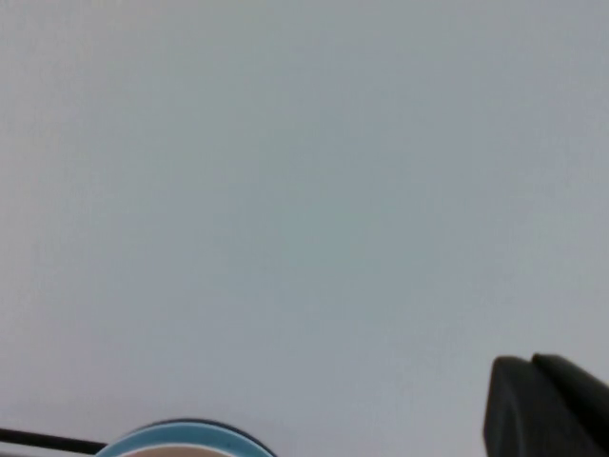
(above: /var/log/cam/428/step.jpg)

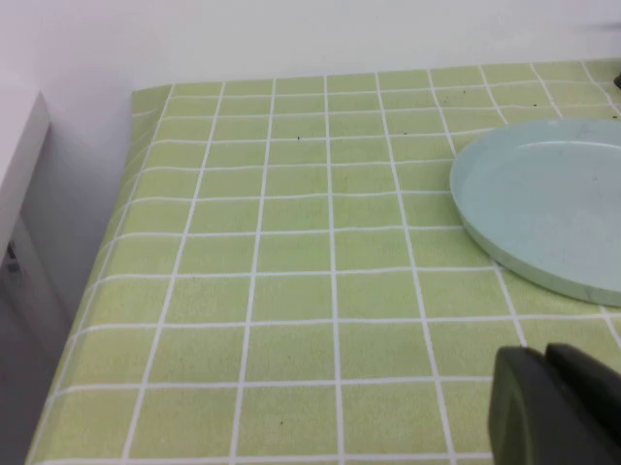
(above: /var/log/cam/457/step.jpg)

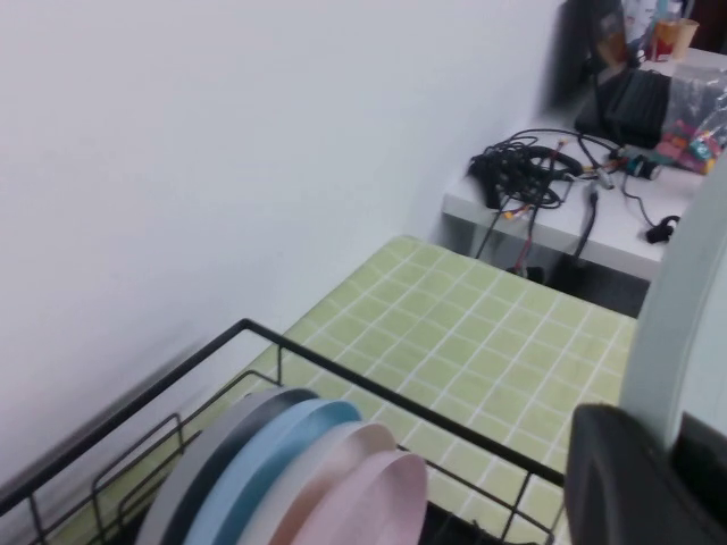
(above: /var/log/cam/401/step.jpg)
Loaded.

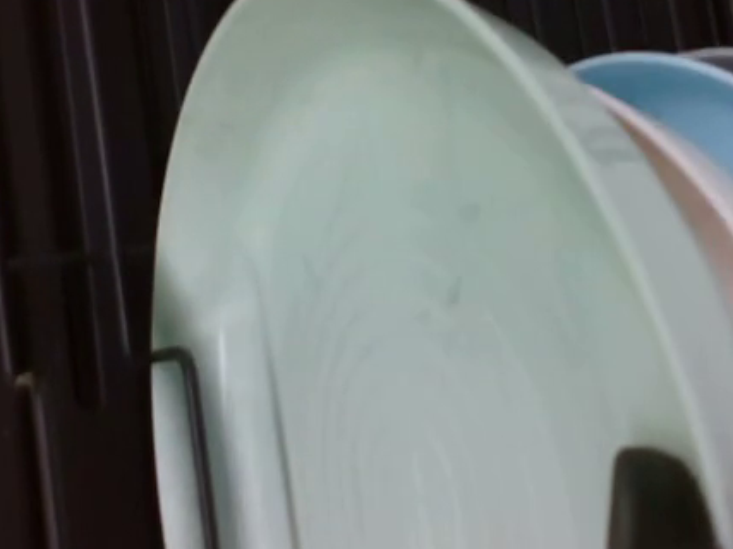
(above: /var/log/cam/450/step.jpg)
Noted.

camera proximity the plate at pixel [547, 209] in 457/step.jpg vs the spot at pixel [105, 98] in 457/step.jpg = the plate at pixel [547, 209] in 457/step.jpg
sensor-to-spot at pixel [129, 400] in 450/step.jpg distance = 11.8 inches
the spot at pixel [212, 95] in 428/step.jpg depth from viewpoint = 13.4 inches
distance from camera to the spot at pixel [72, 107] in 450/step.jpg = 11.8 inches
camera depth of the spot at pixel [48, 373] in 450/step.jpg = 11.5 inches
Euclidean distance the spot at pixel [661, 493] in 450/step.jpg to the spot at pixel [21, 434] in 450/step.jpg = 8.8 inches
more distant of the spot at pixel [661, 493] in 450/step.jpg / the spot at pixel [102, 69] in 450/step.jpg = the spot at pixel [102, 69] in 450/step.jpg
